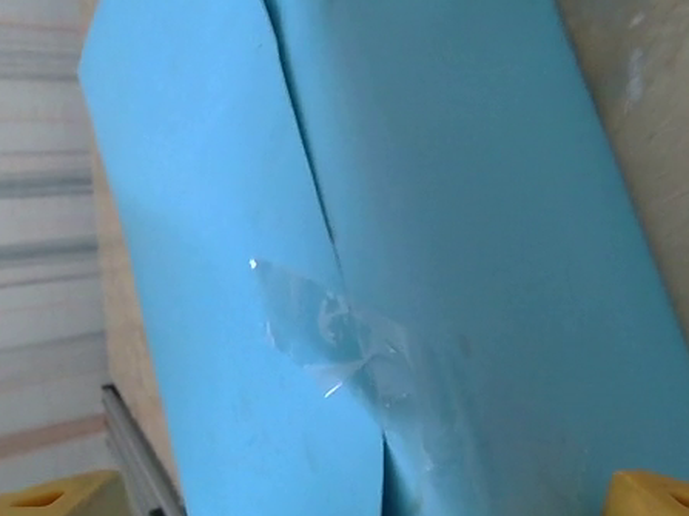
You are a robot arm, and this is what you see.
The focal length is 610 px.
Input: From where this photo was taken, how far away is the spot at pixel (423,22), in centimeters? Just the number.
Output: 11.7
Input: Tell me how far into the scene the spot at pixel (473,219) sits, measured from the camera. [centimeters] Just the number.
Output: 10.8
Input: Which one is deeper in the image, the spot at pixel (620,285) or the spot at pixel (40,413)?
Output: spot at pixel (40,413)
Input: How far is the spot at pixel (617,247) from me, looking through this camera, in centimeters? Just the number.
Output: 11.9
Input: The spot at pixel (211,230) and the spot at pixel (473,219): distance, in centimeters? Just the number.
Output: 6.6
